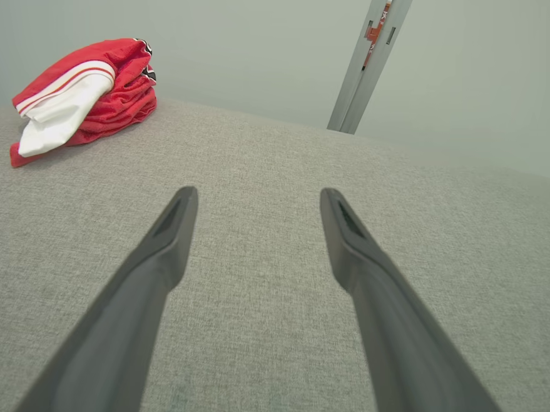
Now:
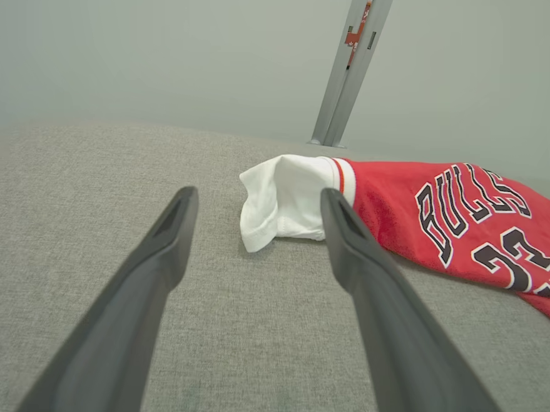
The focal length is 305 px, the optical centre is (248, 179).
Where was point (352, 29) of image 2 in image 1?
[372, 24]
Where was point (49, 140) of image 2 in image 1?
hidden
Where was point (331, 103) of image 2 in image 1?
[347, 96]
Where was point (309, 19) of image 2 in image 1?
[331, 11]
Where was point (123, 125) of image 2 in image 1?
hidden
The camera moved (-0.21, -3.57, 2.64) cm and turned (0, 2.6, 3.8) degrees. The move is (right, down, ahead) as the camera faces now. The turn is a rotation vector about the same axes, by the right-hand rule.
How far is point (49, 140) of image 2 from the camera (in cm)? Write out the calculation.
In image 1: hidden, so can't triangulate
Estimated depth ≈ 35.0 cm
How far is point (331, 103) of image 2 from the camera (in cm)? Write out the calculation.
In image 1: (347, 96)
Lens distortion: small
Corrected for the turn = (347, 96) rotated by (0, -2.6, -3.8) degrees = (326, 91)
Shift in y = 91 - 103 = -12 px
Pixels from centre = 91 - 179 = -88 px
Depth = (focal length · move down - pixels from centre · move ahead) / shift = (305 · (-3.57) - (-88) · 2.64) / (-12) = (-1088.85 - (-232.32)) / (-12) = -856.53 / (-12) = 71.4 cm
